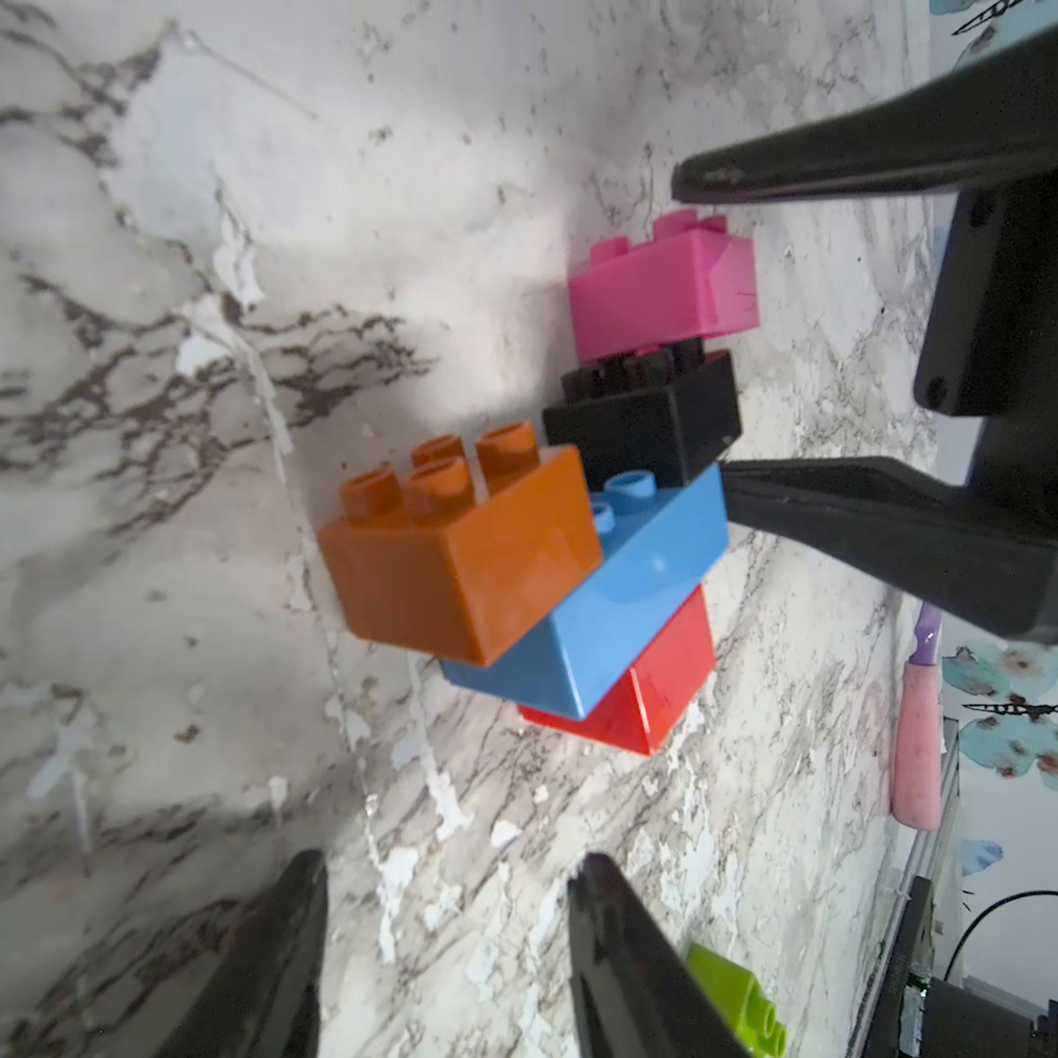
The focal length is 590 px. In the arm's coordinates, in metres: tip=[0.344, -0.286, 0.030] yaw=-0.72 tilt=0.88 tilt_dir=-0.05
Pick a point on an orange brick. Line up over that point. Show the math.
Orange brick: pixel (460, 560)
Going straight down, the gripper lands at: (380, 839)
Gap right in the picture: about -0.012 m (as if seen from straight overhead; perspective puts the point's pixel right of the landing spot)
Gap up in the picture: about 0.048 m
Picture right, in the arm's axes = (cos(yaw), sin(yaw)) = (cos(-0.72), sin(-0.72)) = (0.752, -0.659)
Picture up, in the arm's axes = (-sin(yaw), cos(yaw)) = (0.659, 0.752)
Move = gap right * picture right + gap up * picture up = -0.012 * (0.752, -0.659) + 0.048 * (0.659, 0.752) = (0.023, 0.044) m
New position = tip + move = (0.344, -0.286) + (0.023, 0.044) = (0.367, -0.242) m
Length of the move = sqrt(0.023^2 + 0.044^2) = 0.050 m
Lined up before moving (within 0.02 m)? 0.050 >= 0.02, so no
